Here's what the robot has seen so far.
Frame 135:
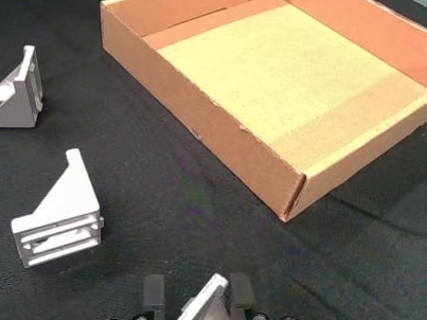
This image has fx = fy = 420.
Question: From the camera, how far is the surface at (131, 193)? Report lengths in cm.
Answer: 23.9 cm

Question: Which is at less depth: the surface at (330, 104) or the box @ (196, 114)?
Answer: The box @ (196, 114)

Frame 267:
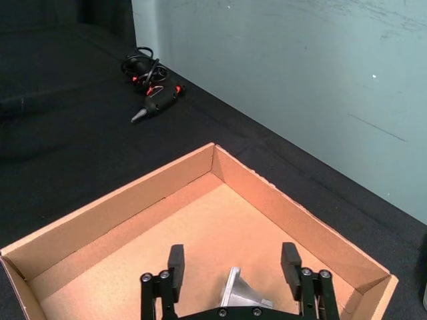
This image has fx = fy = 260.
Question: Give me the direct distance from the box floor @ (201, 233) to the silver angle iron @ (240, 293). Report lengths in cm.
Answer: 6.8 cm

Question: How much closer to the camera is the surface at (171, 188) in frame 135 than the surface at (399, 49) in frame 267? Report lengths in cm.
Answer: 20.4 cm

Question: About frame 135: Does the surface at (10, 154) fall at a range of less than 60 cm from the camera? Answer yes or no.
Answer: Yes

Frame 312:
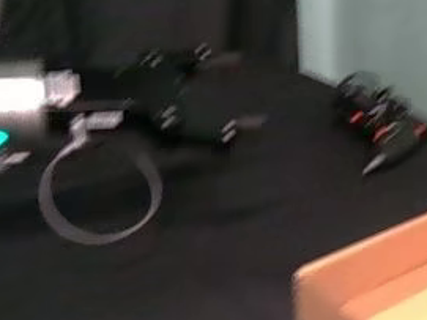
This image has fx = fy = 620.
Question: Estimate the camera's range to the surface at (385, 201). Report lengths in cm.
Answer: 52.7 cm

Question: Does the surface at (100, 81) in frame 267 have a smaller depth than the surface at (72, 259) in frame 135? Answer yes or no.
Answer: No

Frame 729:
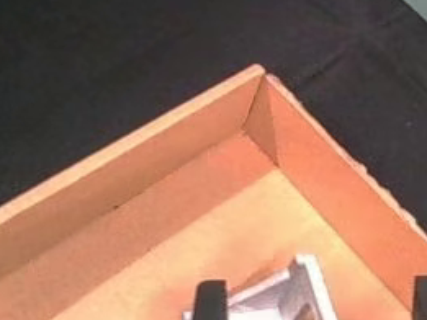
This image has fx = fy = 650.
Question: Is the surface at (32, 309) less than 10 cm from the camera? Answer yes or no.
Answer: No

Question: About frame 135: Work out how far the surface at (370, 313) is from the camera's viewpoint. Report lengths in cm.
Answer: 21.9 cm

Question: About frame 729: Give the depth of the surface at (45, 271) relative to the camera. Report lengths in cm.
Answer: 23.6 cm

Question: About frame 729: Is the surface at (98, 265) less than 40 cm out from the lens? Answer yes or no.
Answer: Yes

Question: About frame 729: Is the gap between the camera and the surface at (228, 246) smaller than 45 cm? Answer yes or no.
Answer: Yes

